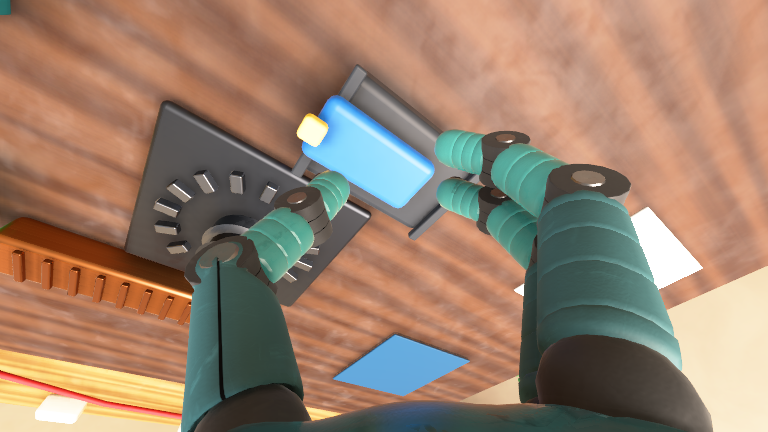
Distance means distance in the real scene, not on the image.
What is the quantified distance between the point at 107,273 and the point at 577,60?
0.533 metres

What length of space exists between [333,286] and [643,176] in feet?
1.349

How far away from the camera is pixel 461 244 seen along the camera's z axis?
14.48 inches

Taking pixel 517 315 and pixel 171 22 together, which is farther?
pixel 517 315

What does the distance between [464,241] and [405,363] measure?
0.340m

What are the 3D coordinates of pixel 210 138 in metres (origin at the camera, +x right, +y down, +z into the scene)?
(-0.158, -0.071, 0.251)

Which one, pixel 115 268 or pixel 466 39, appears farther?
pixel 115 268

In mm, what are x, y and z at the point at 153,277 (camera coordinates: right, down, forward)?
(-287, 76, 343)

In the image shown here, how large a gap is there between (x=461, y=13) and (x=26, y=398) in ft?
3.584

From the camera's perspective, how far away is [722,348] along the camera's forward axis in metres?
1.150

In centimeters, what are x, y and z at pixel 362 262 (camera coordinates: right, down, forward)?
(-3.0, 6.4, 38.1)

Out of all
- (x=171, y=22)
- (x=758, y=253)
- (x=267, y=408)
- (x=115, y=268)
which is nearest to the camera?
(x=267, y=408)

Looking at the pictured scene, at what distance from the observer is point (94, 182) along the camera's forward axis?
0.287 meters

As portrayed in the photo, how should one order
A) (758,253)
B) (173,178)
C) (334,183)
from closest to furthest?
(334,183) → (173,178) → (758,253)

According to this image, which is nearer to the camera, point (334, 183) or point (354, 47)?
point (334, 183)

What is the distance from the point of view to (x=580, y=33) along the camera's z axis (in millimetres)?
223

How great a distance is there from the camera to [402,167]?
230 millimetres

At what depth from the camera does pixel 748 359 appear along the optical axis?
1087mm

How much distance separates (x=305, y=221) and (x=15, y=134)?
35.5 centimetres

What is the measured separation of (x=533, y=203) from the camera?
0.260ft

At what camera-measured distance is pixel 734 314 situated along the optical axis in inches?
45.87

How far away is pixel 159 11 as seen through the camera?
0.203m

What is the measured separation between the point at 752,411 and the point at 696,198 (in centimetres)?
142.6
